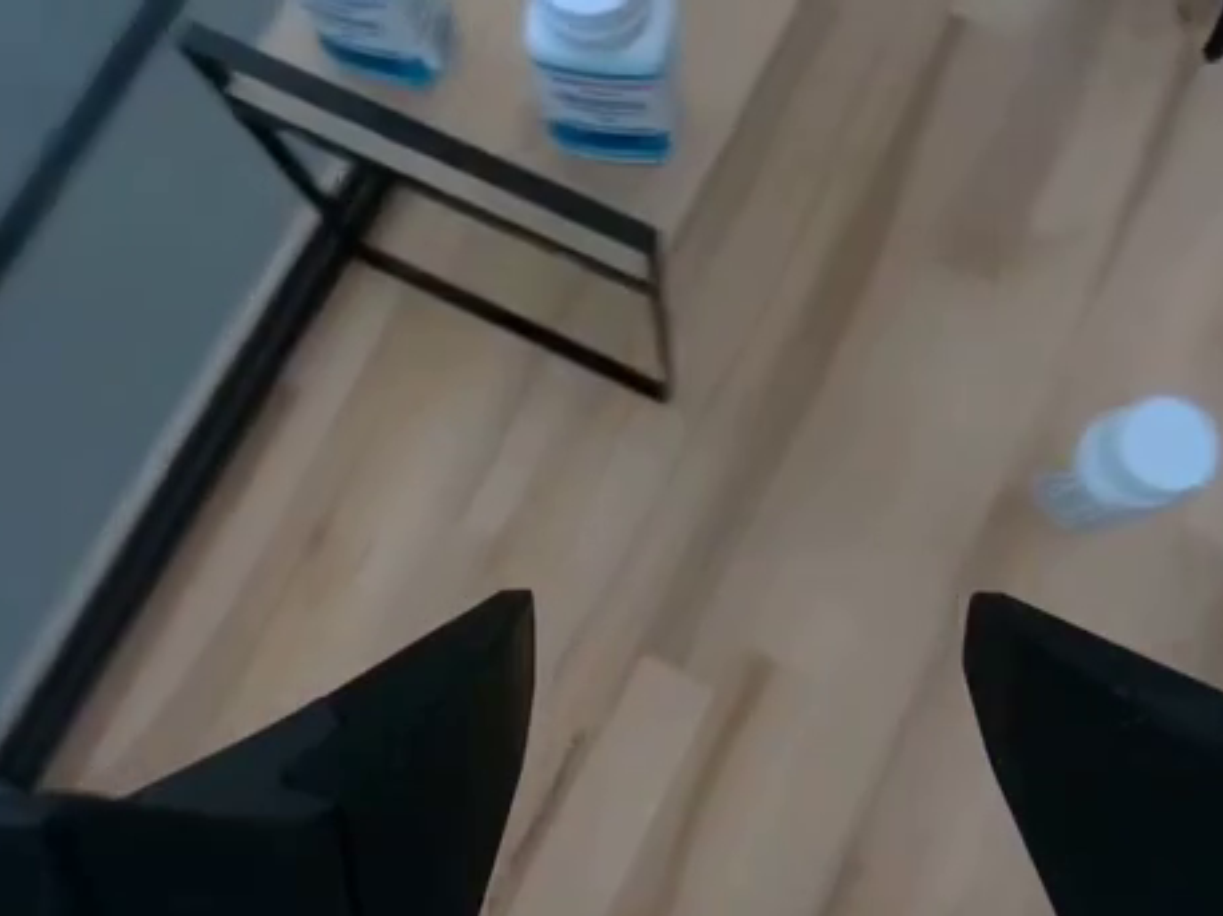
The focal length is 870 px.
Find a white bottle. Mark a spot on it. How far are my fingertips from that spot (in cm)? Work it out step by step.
Where the fingertips would meet: pixel (766, 640), depth ≈ 11.0 cm
White bottle: pixel (1146, 455), depth ≈ 37.1 cm
Ahead = object depth − fingertip depth = 37.1 − 11.0 = 26.1 cm
Right of the fingertips ≈ 18.8 cm
Down from the fingertips ≈ -3.4 cm
Distance = √(ahead² + right² + down²) = √(26.1² + 18.8² + (-3.4)²) = 32.3 cm
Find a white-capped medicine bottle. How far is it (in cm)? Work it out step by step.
Location: (388, 38)
Opposite edges: (321, 44), (449, 44)
Size in pixels = 449 − 321 = 128 px
Physical size ≈ 4.9 cm
Depth = focal length × physical size / size in pixels = 870 × 4.9 / 128 = 33.3 cm
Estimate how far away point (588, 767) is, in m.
0.442
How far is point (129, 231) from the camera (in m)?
1.440
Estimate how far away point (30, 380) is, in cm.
139.7
